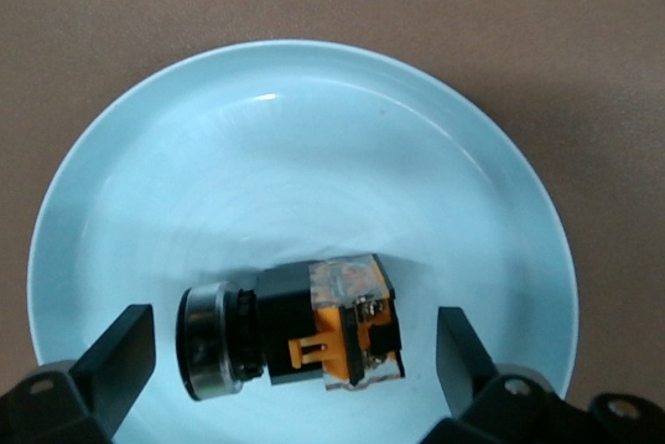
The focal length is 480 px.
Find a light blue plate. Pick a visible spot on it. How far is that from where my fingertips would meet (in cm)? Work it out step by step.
Where the fingertips would meet: pixel (295, 333), depth ≈ 16.4 cm
Light blue plate: pixel (268, 153), depth ≈ 16.5 cm
Forward = object depth − fingertip depth = 16.5 − 16.4 = 0.1 cm
Right of the fingertips ≈ -0.9 cm
Down from the fingertips ≈ -6.2 cm
Total distance = √(forward² + right² + down²) = √(0.1² + (-0.9)² + (-6.2)²) = 6.3 cm
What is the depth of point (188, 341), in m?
0.14
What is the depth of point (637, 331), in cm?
17.1
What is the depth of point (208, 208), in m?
0.17
